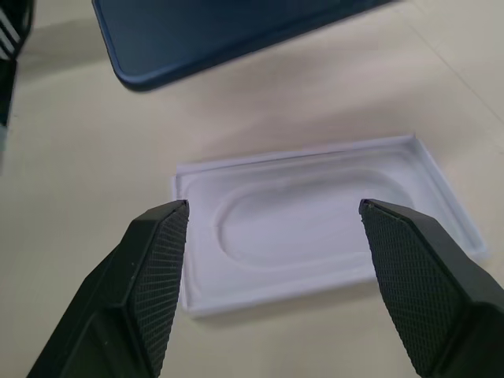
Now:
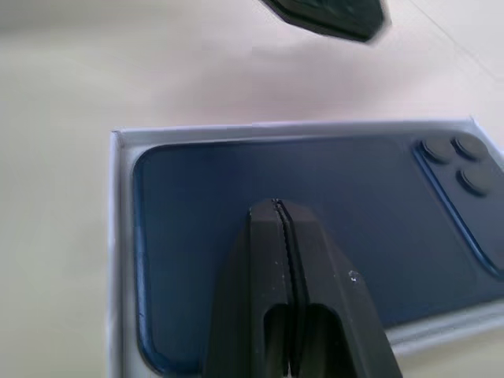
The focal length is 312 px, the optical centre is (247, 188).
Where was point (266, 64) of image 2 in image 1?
[281, 113]
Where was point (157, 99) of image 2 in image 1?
[208, 144]
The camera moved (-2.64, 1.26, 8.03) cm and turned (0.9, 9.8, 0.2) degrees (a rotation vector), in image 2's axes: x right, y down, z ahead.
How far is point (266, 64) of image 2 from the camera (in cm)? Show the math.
In image 1: (281, 113)
Lens distortion: small
Corrected for the turn = (281, 113) rotated by (-0.9, -9.8, -0.2) degrees = (227, 118)
Parallax in y = 118 - 64 = 54 px
Pixels from centre = 118 - 188 = -70 px
Depth = (focal length · move down - pixels from centre · move ahead) / parallax = (312 · 1.26 - (-70) · 8.03) / 54 = (393.12 - (-562.1)) / 54 = 955.22 / 54 = 17.7 cm
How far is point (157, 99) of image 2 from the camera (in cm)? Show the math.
In image 1: (208, 144)
Lens distortion: small
Corrected for the turn = (208, 144) rotated by (-0.9, -9.8, -0.2) degrees = (152, 148)
Parallax in y = 148 - 99 = 49 px
Pixels from centre = 148 - 188 = -40 px
Depth = (focal length · move down - pixels from centre · move ahead) / parallax = (312 · 1.26 - (-40) · 8.03) / 49 = (393.12 - (-321.2)) / 49 = 714.32 / 49 = 14.6 cm
